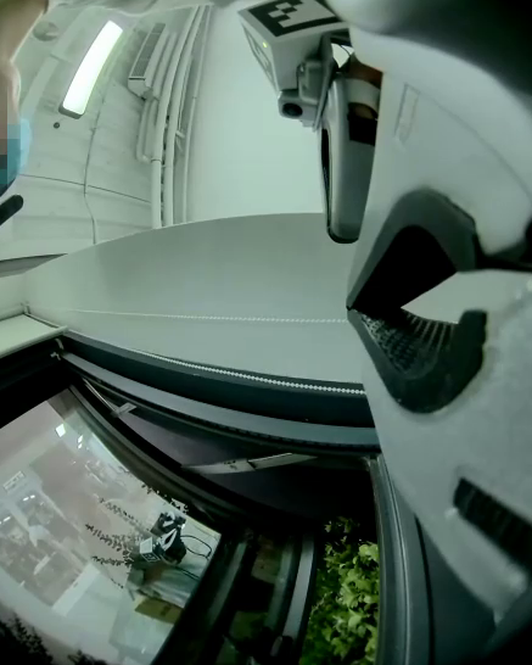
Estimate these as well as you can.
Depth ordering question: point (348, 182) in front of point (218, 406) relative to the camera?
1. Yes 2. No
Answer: 1
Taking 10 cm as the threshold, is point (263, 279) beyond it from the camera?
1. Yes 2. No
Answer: 1
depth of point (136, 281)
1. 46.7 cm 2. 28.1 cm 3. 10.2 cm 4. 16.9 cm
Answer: 2
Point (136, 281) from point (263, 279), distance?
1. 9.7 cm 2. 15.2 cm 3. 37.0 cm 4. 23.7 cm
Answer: 4
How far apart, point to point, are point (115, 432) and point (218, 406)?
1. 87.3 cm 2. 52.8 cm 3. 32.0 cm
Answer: 3
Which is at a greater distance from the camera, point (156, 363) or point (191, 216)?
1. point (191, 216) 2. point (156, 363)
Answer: 1
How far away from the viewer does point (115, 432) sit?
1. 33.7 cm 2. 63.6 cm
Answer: 1
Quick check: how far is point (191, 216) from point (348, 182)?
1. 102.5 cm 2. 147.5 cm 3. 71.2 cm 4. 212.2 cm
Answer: 4
